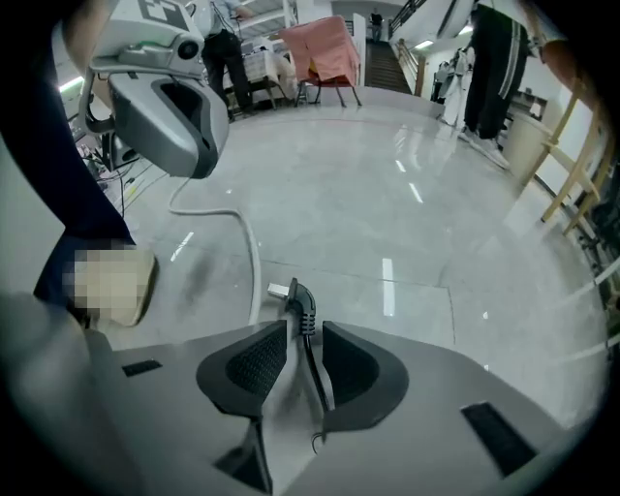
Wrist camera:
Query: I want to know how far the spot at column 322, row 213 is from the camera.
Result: roughly 18 centimeters
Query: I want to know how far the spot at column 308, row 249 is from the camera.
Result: roughly 15 centimeters
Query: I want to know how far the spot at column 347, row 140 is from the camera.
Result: roughly 35 centimeters
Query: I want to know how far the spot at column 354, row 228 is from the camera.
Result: roughly 17 centimeters
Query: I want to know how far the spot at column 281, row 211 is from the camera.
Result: roughly 19 centimeters
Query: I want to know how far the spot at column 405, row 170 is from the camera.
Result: roughly 24 centimeters
